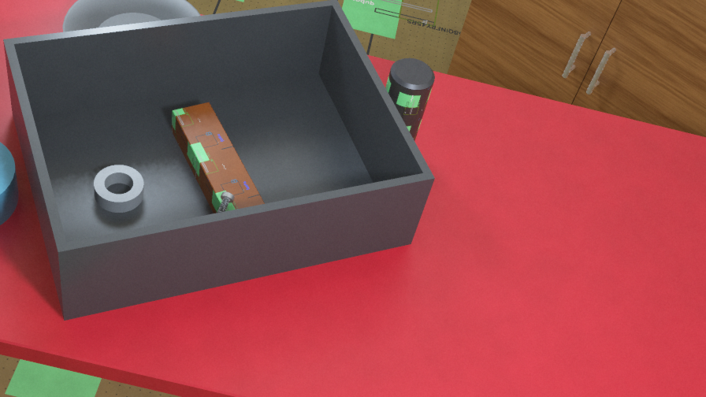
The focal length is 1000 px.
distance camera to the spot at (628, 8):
1.9m
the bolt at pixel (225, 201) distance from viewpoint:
1.1m
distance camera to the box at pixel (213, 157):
1.2m
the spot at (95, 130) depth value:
1.2m
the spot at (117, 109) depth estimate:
1.2m
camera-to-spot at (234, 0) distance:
2.5m
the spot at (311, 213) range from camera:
1.1m
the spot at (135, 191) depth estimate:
1.1m
